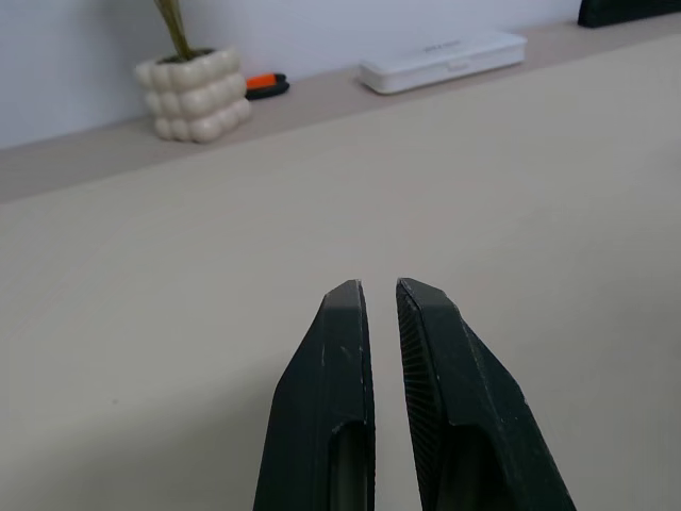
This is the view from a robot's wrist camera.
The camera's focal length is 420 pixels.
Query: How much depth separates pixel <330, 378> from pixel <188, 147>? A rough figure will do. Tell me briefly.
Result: Depth-wise, pixel <188, 147> exceeds pixel <330, 378> by 36 cm.
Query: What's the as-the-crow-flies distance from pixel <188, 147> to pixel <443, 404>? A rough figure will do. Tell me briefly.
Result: Going straight from pixel <188, 147> to pixel <443, 404> covers 43 cm.
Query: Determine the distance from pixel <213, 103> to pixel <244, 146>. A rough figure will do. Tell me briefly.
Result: A straight line from pixel <213, 103> to pixel <244, 146> would be 6 cm long.
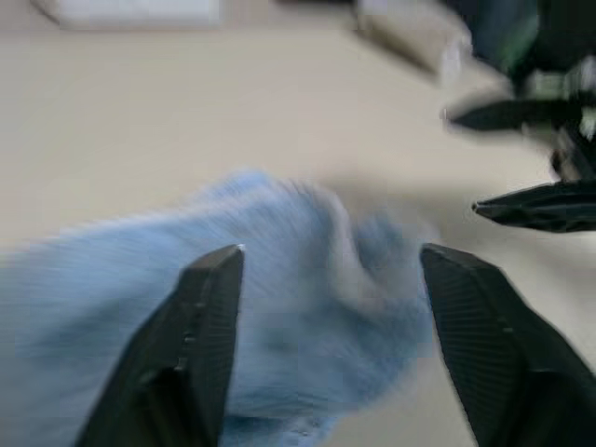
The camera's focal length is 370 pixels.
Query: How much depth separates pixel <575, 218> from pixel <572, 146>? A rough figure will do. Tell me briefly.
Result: Depth-wise, pixel <572, 146> exceeds pixel <575, 218> by 3 cm.
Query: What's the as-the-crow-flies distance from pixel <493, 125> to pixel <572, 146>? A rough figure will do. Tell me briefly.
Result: Going straight from pixel <493, 125> to pixel <572, 146> covers 4 cm.
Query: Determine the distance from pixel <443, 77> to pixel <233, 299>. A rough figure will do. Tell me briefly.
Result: A straight line from pixel <443, 77> to pixel <233, 299> would be 52 cm long.
